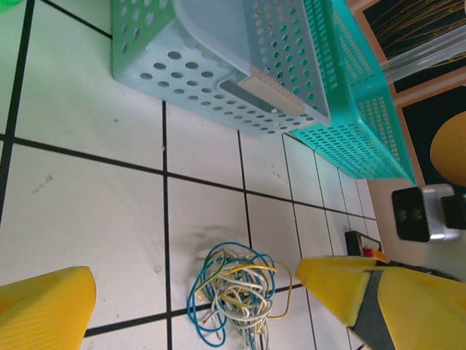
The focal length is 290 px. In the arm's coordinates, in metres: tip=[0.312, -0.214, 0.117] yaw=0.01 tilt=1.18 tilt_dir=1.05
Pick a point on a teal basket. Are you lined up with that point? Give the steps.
Teal basket: pixel (362, 141)
Where the gripper would land if lowered vertically: (82, 295)
Error right in the image ~ 0.297 m
Error up in the image ~ 0.209 m
Image right, in the arm's axes = (cos(yaw), sin(yaw)) = (cos(0.01), sin(0.01)) = (1.000, 0.010)
Image up, in the arm's axes = (-sin(yaw), cos(yaw)) = (-0.010, 1.000)
Move = error right * image right + error up * image up = 0.297 * (1.000, 0.010) + 0.209 * (-0.010, 1.000) = (0.295, 0.212) m
New position = tip + move = (0.312, -0.214) + (0.295, 0.212) = (0.607, -0.002) m
Length of the move = sqrt(0.295**2 + 0.212**2) = 0.363 m
Lined up (within 0.02 m)? 0.363 >= 0.02, so no
